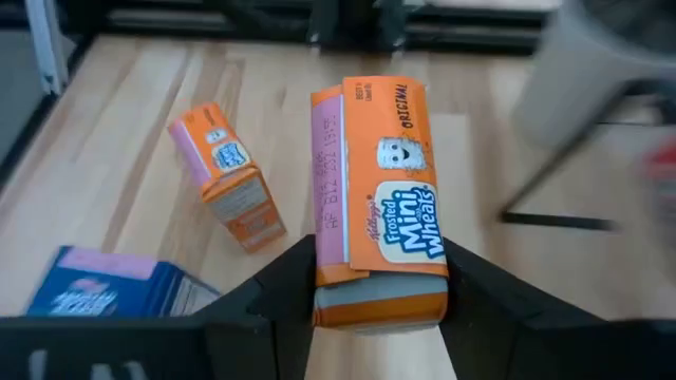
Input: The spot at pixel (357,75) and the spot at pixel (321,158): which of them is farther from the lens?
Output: The spot at pixel (357,75).
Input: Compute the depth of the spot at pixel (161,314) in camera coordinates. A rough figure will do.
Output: 19 cm.
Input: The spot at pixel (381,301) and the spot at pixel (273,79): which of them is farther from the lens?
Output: The spot at pixel (273,79).
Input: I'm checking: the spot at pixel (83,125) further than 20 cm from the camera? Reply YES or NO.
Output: YES.
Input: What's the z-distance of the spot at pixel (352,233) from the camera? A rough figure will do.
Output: 9 cm.
